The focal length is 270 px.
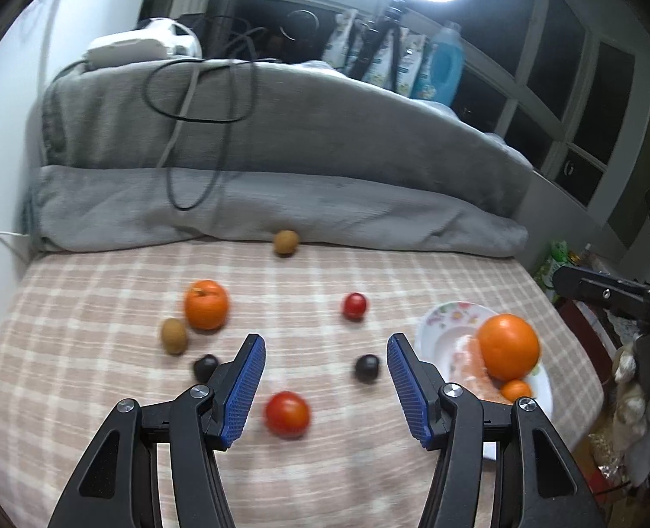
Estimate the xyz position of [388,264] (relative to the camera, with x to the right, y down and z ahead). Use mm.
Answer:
(82, 0, 337)

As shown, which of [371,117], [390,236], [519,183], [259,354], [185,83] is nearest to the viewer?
[259,354]

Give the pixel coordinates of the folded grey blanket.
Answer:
(288,199)

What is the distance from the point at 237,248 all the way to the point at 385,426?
0.769ft

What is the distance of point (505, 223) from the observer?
17.17 inches

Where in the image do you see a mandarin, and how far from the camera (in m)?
(206, 304), 0.191 m

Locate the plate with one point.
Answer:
(440, 329)

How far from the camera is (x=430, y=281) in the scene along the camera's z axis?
1.089 ft

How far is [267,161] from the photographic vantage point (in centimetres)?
30.0

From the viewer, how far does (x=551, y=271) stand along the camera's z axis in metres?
0.606

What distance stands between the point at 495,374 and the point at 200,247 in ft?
1.097

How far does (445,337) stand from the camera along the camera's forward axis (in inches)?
9.41

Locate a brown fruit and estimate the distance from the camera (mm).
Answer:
[174, 336], 174 mm

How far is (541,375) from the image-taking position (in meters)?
0.202

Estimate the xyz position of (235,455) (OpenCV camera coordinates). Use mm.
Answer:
(-59, 125, 134)

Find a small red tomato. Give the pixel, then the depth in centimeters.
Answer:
(354, 305), 24.5 centimeters

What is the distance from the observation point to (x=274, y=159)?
0.301 meters

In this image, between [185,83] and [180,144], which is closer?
[185,83]

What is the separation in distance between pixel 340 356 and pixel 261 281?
0.108 metres

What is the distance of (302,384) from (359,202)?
0.228 metres

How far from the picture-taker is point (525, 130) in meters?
1.164

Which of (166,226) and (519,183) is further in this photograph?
(519,183)
